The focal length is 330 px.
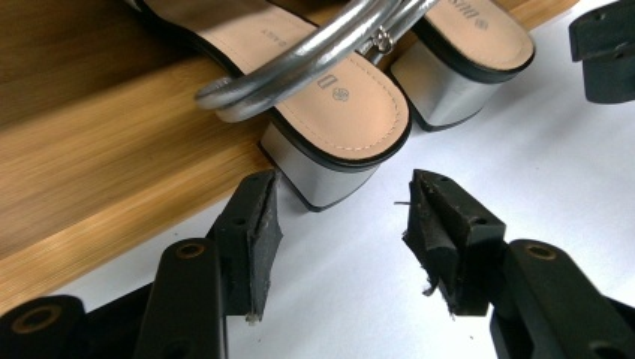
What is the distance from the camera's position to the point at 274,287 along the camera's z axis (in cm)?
16.0

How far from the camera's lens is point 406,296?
0.172 m

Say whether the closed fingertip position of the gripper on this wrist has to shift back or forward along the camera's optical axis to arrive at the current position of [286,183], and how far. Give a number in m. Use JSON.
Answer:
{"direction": "forward", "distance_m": 0.066}

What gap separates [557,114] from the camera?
24.4 centimetres

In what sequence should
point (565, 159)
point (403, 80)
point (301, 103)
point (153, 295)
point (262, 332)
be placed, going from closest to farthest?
point (153, 295) → point (301, 103) → point (262, 332) → point (403, 80) → point (565, 159)

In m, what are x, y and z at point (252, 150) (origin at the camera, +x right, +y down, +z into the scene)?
(-0.034, -0.016, 0.172)

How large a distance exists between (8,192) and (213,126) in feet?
0.311

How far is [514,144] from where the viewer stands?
225 millimetres

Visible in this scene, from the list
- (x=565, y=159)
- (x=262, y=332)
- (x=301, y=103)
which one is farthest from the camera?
(x=565, y=159)

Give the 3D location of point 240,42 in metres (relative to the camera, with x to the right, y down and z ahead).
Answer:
(-0.035, -0.062, 0.146)

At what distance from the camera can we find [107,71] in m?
0.175

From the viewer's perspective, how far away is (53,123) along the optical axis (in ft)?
0.524

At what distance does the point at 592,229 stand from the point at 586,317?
21.8 centimetres

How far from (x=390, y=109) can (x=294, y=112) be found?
0.039 m

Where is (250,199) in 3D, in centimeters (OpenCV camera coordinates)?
(-1.8, 0.5, 8.7)

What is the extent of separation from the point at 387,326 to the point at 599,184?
191 mm

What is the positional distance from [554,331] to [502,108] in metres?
0.224

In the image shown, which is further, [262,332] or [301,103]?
[262,332]

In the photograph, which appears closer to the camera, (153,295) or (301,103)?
(153,295)

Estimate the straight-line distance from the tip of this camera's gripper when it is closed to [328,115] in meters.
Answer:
0.035

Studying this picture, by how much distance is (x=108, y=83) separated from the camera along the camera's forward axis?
0.567ft

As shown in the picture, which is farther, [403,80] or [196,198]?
[403,80]

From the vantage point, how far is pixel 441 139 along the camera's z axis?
21.2 centimetres

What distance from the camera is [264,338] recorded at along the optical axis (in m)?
0.152

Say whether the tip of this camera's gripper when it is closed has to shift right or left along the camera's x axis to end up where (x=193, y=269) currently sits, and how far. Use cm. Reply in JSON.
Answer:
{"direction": "left", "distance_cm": 3.6}

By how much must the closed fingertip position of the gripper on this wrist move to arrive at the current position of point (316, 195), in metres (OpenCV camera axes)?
(-0.010, 0.000, 0.038)

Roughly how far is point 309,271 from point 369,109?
8.7cm
